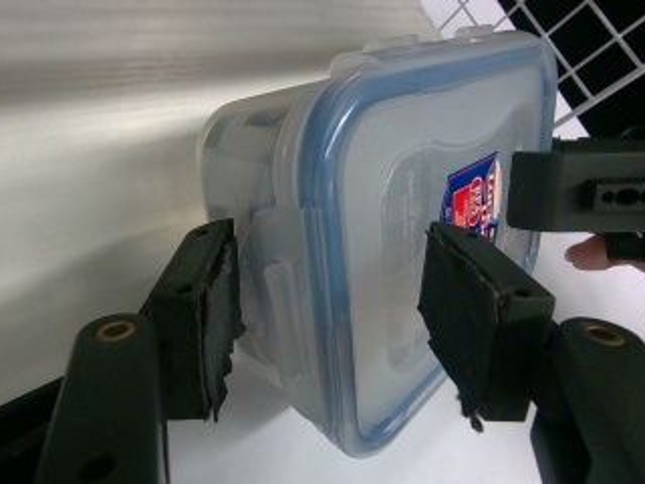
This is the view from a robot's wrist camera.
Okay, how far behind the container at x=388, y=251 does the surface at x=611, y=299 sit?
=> roughly 216 mm
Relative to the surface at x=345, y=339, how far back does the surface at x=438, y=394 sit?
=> roughly 99 mm
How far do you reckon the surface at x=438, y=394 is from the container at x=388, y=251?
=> roughly 116 mm
